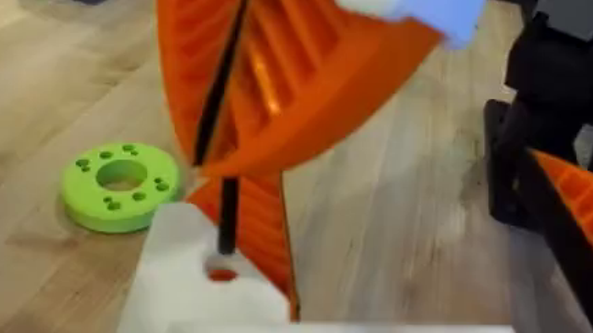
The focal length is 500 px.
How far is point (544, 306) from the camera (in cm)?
35.4
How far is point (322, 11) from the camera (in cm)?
11.9
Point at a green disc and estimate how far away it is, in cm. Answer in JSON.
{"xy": [120, 179], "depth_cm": 40.4}
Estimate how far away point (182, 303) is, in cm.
11.0
